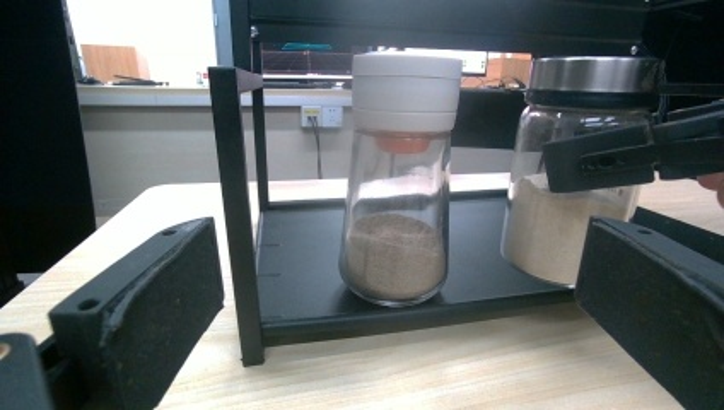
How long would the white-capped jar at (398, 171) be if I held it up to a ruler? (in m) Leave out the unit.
0.163
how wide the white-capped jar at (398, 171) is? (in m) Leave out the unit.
0.066
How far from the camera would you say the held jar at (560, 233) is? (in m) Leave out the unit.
0.231
